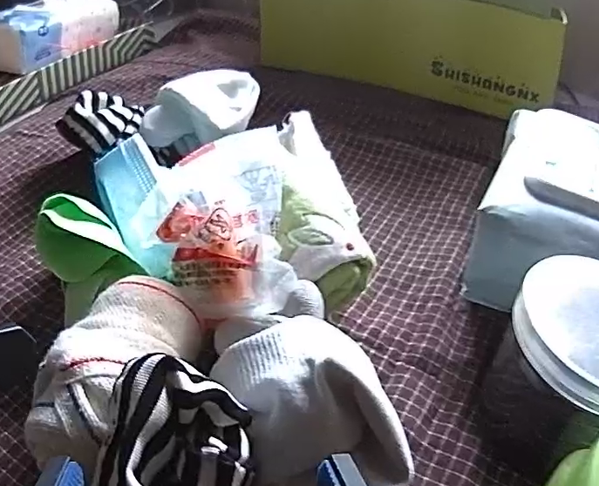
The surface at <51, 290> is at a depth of 10in.
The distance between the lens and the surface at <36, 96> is 18in.
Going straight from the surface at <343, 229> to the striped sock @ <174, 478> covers 5in.
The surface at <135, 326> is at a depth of 7in.
